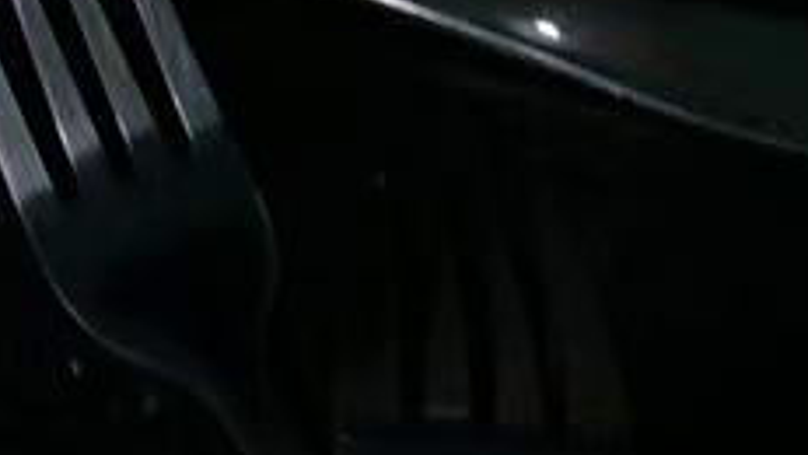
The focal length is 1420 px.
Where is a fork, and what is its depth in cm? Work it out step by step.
Location: (159, 246)
Endpoints: (11, 191), (215, 98)
Size in the image = √((215 − 11)² + (191 − 98)²) = 224 px
Physical size ≈ 2.3 cm
Distance = focal length × physical size / size in the image = 1420 × 2.3 / 224 = 14.6 cm
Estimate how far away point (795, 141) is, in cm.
15.4
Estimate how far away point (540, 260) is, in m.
0.117
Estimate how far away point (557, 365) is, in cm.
10.7
